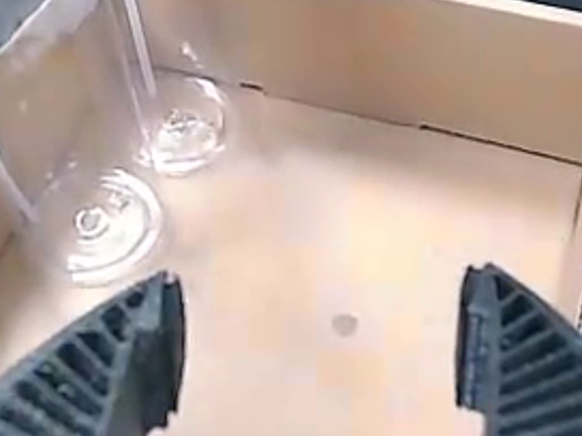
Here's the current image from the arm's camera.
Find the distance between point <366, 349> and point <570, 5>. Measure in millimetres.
138 millimetres
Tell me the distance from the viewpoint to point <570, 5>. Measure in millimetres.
304 millimetres
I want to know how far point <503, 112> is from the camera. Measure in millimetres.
260 millimetres
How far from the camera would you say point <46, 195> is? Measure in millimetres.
239 millimetres
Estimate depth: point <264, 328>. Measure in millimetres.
243 millimetres
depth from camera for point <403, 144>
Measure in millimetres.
272 millimetres
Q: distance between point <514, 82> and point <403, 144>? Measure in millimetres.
37 millimetres
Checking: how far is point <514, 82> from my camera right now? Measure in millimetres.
251 millimetres
